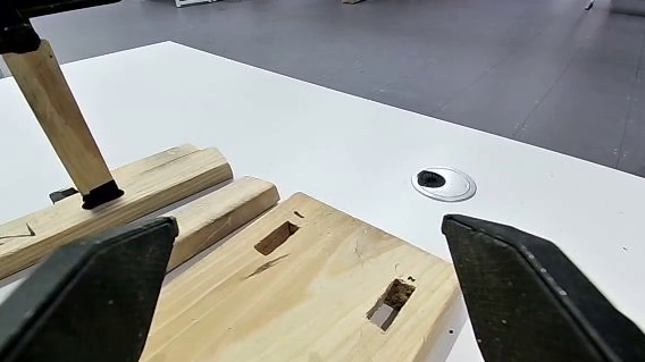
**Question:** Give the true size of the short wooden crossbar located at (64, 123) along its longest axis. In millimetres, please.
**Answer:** Looks like 113 mm.

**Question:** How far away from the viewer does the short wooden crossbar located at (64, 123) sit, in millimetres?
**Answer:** It's roughly 235 mm from the lens.

